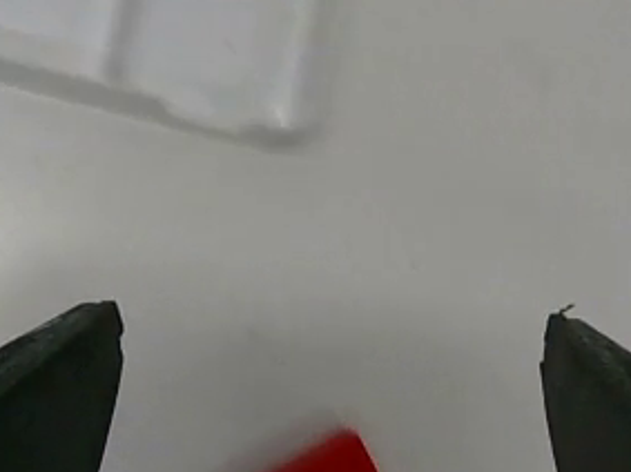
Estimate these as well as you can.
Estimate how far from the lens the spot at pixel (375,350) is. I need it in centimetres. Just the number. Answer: 37.7
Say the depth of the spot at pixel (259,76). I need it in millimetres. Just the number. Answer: 368
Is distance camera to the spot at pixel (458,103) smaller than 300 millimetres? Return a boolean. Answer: False
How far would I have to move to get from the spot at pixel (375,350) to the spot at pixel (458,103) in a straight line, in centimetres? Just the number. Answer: 11.9
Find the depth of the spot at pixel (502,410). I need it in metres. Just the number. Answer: 0.395
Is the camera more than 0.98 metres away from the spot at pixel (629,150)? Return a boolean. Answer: False
